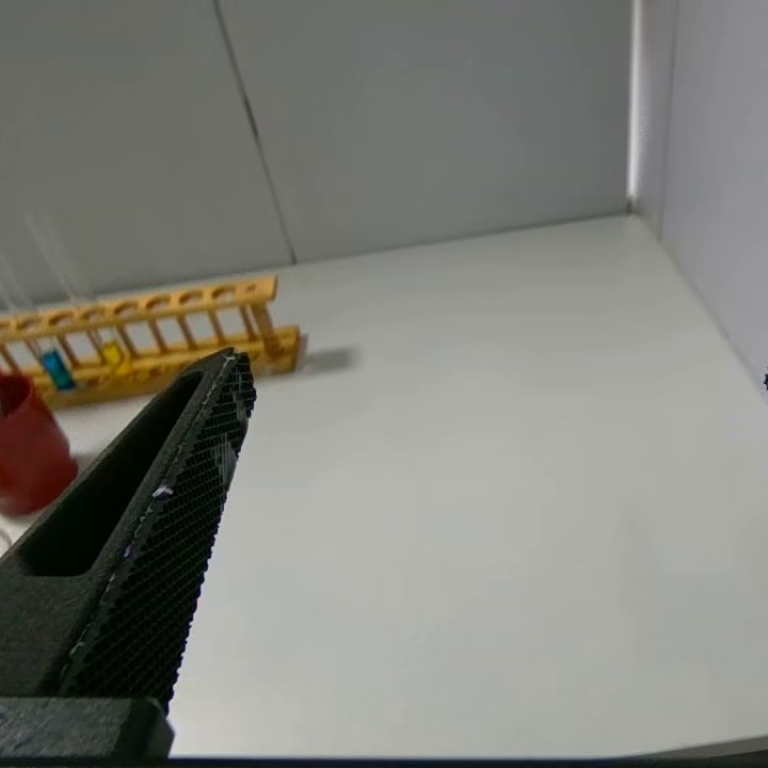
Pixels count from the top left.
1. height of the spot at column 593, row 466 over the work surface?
around 0 millimetres
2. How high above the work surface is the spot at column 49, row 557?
around 310 millimetres
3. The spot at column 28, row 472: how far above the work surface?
around 38 millimetres
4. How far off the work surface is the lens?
around 370 millimetres
